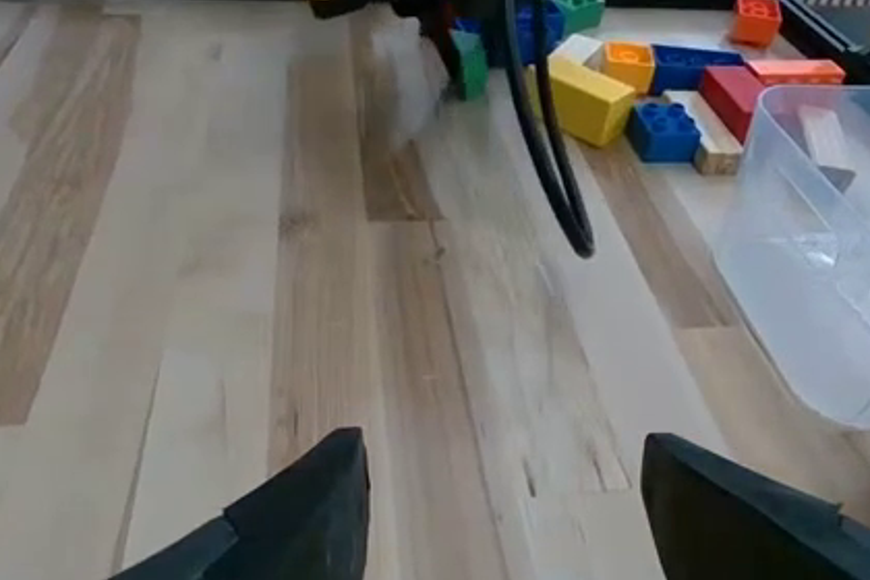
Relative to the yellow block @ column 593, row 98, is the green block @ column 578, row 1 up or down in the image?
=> up
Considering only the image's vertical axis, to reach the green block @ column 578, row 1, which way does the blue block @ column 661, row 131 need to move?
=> up
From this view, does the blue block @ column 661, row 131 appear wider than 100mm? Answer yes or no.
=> no
